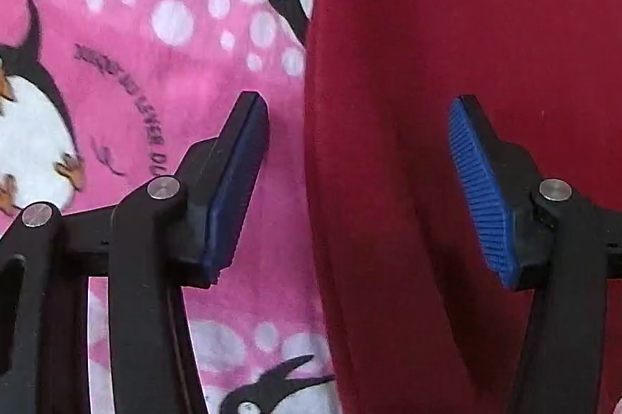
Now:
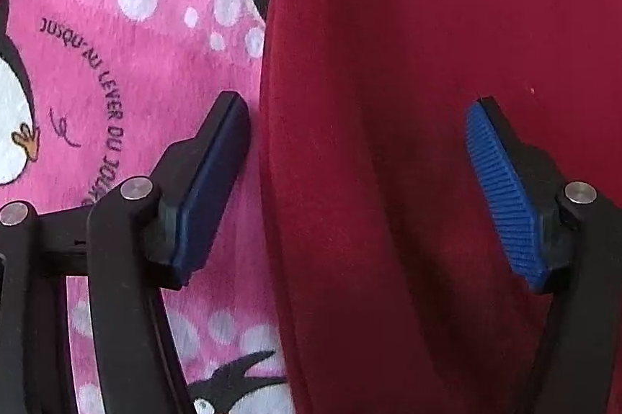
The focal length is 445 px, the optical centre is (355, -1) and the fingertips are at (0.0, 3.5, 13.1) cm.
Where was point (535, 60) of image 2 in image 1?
[543, 77]
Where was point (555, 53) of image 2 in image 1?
[561, 71]
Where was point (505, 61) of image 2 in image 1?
[516, 79]
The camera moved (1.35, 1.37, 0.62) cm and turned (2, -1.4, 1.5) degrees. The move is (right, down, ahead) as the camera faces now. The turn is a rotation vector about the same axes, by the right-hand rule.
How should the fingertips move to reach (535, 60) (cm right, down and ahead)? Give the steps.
Match in image 1: (543, 77)
Lens distortion: too large to triangulate
Estimated depth: about 14.8 cm
Right of the camera: about 6.4 cm
Down from the camera: about 2.1 cm
Offset = (right, down, depth) - fingertips = (6.4, 2.1, 14.8) - (0.0, 3.5, 13.1) = (6.4, -1.4, 1.7) cm
Between the fingers? no
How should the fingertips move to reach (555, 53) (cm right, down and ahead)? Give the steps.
Match in image 1: (561, 71)
Lens distortion: too large to triangulate
Estimated depth: about 15.2 cm
Right of the camera: about 7.4 cm
Down from the camera: about 2.0 cm
Offset = (right, down, depth) - fingertips = (7.4, 2.0, 15.2) - (0.0, 3.5, 13.1) = (7.4, -1.5, 2.1) cm
Between the fingers? no
